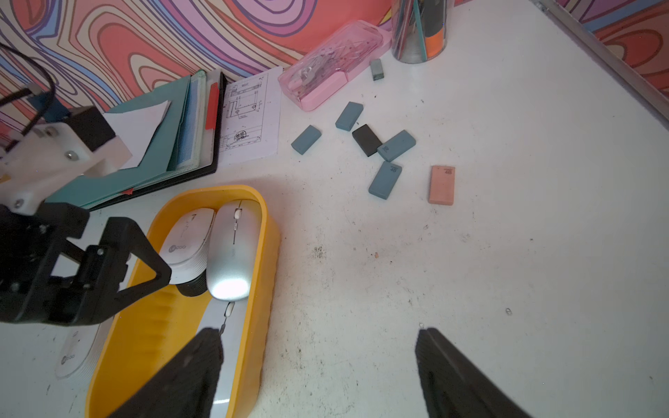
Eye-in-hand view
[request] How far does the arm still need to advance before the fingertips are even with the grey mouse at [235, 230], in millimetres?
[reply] 167mm
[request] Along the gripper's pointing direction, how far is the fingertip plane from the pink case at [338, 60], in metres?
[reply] 0.428m
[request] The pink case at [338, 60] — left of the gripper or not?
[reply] No
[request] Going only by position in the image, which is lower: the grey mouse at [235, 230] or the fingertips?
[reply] The fingertips
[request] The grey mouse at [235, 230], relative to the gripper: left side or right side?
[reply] Left
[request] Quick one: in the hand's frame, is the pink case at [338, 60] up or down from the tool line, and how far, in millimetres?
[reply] 123mm up
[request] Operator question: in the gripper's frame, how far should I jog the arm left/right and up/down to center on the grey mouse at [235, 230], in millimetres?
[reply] 103mm to the left, 53mm down
